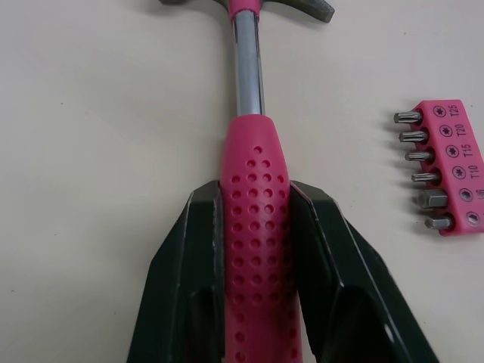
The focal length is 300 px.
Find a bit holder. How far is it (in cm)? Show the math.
Position in the image: (448, 153)
Edge pixels: (426, 100), (466, 233)
Size in pixels = √((466 − 426)² + (233 − 100)²) = 139 px
True size ≈ 4.9 cm
Depth = focal length × true size / size in pixels = 300 × 4.9 / 139 = 10.6 cm
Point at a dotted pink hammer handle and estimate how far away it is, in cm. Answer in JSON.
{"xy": [261, 296], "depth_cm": 7.7}
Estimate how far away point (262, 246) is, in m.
0.08
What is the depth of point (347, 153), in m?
0.11
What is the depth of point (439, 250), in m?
0.10
